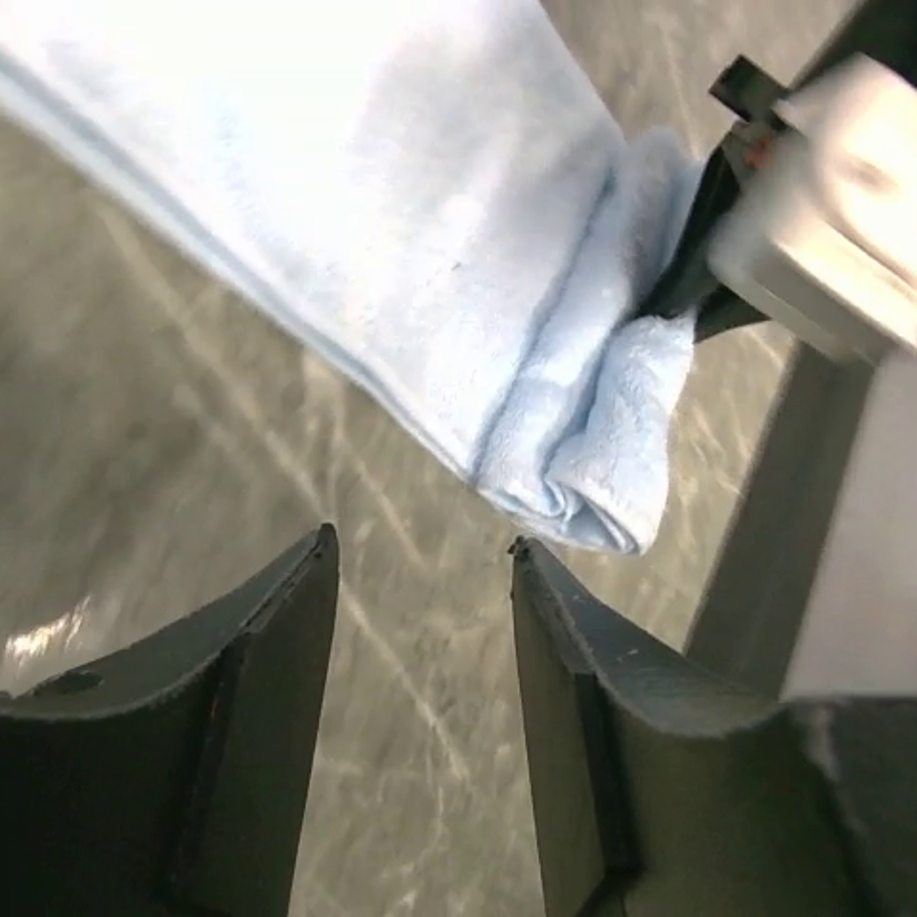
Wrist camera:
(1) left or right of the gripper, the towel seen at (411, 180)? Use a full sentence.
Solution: With respect to the fingers, the towel is located on the left.
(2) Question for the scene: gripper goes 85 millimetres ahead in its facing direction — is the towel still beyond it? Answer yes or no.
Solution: Yes
